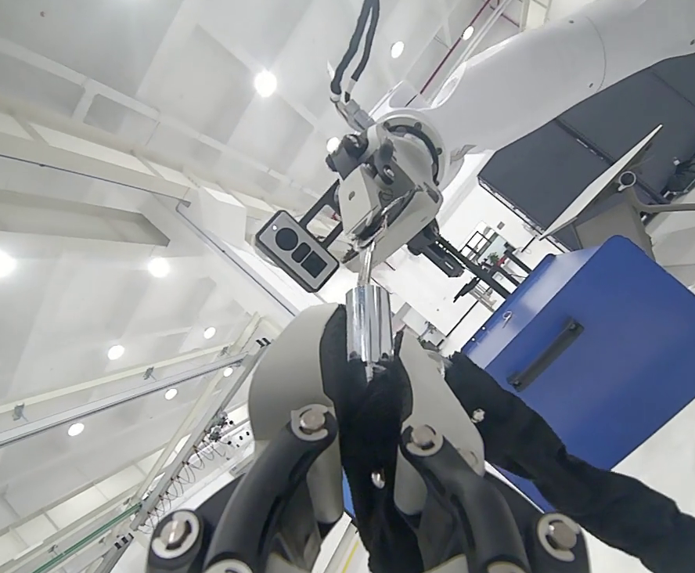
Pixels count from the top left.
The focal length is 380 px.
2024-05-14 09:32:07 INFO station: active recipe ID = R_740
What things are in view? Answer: Robot arm, gripper fingers, metal cylinder, blue cabinet, ceiling lights
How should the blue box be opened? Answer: Pull gently on its black handle
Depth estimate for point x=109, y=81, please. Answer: 4.02m
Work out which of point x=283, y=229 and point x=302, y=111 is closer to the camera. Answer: Point x=283, y=229
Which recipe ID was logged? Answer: The logged recipe ID was R_740.
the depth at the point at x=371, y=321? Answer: 0.13m
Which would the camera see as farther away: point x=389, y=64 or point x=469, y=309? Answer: Point x=469, y=309
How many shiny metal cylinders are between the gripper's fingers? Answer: One
